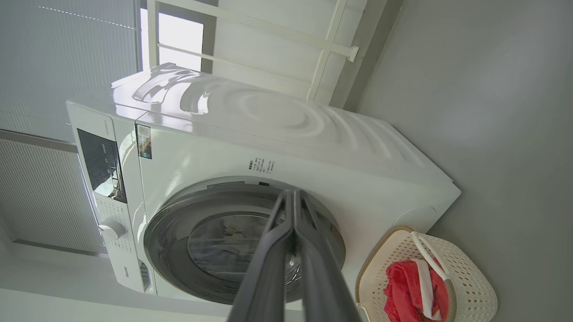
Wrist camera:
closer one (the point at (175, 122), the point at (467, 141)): point at (175, 122)
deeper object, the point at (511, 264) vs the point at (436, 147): point at (436, 147)
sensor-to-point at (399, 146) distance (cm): 58.1
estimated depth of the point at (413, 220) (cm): 49.9
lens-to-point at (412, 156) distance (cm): 54.5
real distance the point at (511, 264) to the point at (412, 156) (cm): 27.9
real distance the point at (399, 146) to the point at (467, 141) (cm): 15.2
